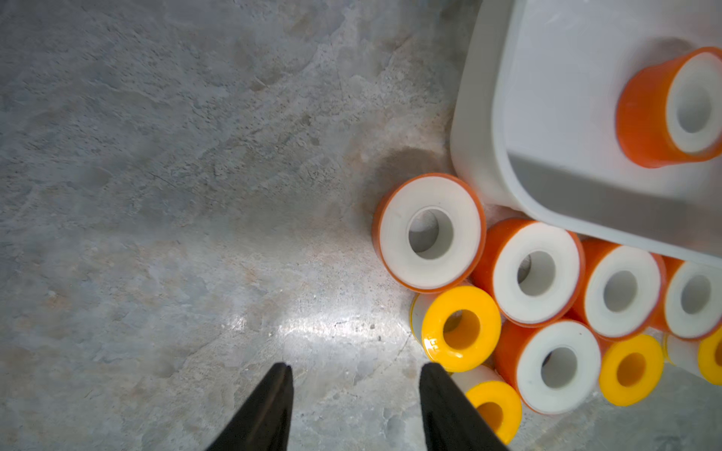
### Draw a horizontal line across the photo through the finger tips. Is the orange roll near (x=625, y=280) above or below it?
Above.

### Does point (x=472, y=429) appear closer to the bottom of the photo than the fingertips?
Yes.

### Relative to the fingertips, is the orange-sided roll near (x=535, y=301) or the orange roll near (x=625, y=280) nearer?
The orange-sided roll.

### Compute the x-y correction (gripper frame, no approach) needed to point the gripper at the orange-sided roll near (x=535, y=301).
Right by 13.1 cm / down by 3.9 cm.

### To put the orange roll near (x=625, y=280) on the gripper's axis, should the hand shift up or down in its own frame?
Down.

